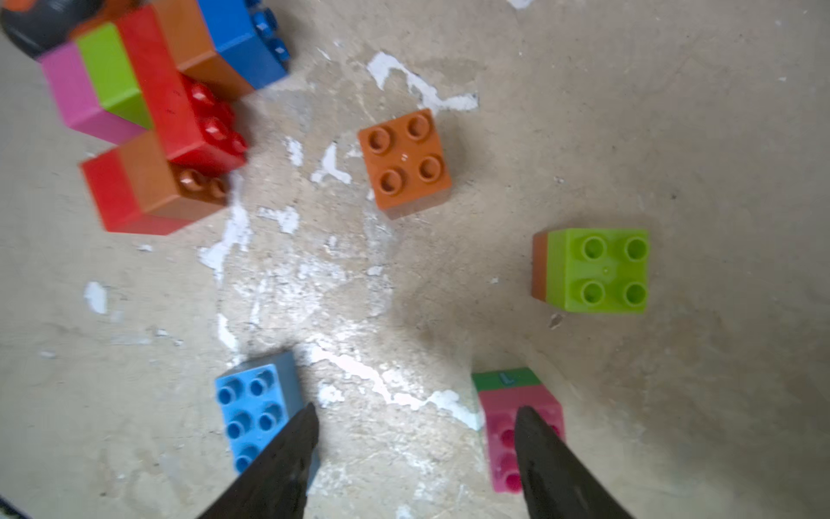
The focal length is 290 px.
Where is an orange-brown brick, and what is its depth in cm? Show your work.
Position in the image: (410, 179)
Endpoints: (368, 175), (442, 154)
Size in the image = √((442 − 368)² + (175 − 154)²) = 77 px
Actual size ≈ 3.1 cm
Depth = focal length × actual size ÷ size in the image = 290 × 3.1 ÷ 77 = 11.7 cm
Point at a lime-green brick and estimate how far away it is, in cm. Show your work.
Position in the image: (108, 65)
Endpoints: (94, 89), (134, 73)
Size in the image = √((134 − 94)² + (89 − 73)²) = 43 px
Actual size ≈ 1.9 cm
Depth = focal length × actual size ÷ size in the image = 290 × 1.9 ÷ 43 = 12.8 cm
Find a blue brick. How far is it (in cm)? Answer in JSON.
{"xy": [257, 390], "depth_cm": 14.3}
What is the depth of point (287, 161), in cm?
15.9
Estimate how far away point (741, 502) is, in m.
0.154
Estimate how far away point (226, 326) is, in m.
0.162
